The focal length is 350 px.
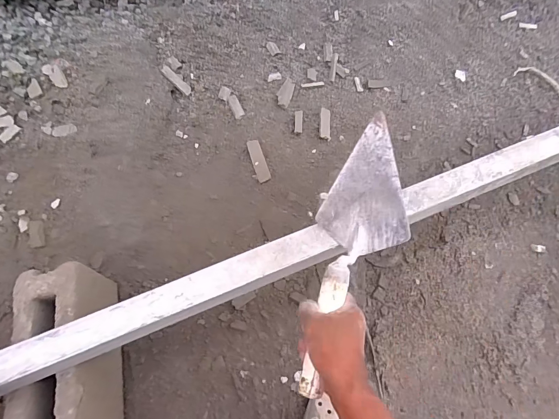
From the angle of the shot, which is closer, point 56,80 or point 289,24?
point 56,80

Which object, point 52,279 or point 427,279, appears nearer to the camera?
point 52,279

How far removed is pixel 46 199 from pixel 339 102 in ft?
2.431

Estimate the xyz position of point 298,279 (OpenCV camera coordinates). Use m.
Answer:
(0.041, 0.149, 0.754)

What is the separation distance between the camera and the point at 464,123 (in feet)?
3.087

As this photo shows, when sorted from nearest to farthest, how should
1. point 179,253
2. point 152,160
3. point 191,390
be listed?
point 191,390 < point 179,253 < point 152,160

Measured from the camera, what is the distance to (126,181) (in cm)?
80.8

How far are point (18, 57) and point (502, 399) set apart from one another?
1289mm

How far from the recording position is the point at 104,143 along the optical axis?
82.2 centimetres

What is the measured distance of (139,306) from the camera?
47.4cm

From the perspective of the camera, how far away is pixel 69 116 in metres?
0.838

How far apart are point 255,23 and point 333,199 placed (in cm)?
68.4

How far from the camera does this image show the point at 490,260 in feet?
2.576

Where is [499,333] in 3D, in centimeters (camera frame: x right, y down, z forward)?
(44.3, 24.9, 71.0)

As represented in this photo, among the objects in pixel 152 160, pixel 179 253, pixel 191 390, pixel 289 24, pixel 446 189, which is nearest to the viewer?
pixel 446 189

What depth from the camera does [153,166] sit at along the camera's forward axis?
84.7 cm

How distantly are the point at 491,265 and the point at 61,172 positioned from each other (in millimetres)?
987

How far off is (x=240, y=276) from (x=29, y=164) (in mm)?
651

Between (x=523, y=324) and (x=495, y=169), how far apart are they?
0.371 m

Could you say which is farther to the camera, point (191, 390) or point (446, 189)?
point (191, 390)

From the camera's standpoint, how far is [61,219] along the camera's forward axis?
774 millimetres

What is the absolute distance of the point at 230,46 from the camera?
0.947 metres

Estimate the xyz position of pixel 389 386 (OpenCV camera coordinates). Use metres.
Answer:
(0.209, 0.335, 0.669)
